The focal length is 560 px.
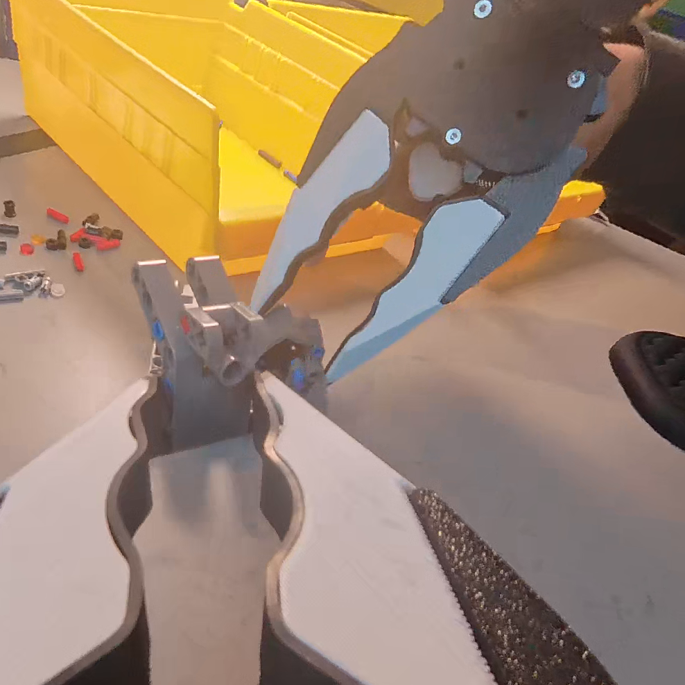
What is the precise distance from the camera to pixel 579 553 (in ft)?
0.93

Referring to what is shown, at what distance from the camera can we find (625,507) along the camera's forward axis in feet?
1.06

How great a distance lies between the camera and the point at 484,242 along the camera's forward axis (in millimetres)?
261

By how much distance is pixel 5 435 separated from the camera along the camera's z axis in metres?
0.21

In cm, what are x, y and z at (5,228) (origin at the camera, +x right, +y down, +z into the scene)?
(-20.6, -6.9, 32.1)

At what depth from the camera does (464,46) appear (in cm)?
25.3

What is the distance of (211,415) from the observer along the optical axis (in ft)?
0.46

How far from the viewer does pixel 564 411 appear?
0.38 metres

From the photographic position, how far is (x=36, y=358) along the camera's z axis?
0.25m

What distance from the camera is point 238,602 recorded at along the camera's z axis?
0.628 feet

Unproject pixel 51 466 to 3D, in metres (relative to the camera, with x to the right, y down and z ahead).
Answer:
(-0.052, 0.022, 0.089)
